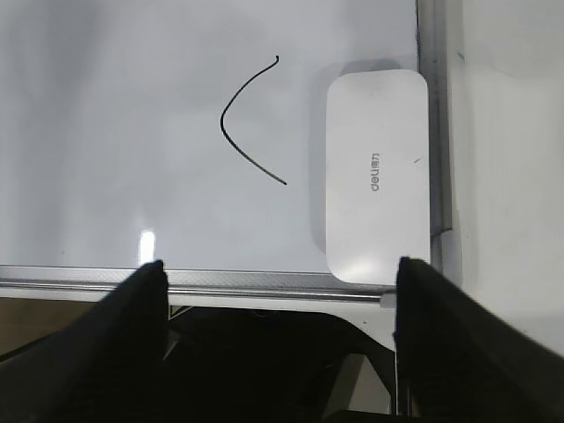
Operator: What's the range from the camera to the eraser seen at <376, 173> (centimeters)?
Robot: About 26.6 centimeters.
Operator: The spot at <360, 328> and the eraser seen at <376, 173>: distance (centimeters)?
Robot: About 10.7 centimeters.
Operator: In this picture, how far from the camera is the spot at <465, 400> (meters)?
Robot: About 0.082 meters.
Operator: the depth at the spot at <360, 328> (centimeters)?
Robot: About 30.6 centimeters.
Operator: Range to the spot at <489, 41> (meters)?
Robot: About 0.290 meters.
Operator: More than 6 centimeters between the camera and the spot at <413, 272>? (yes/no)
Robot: Yes.
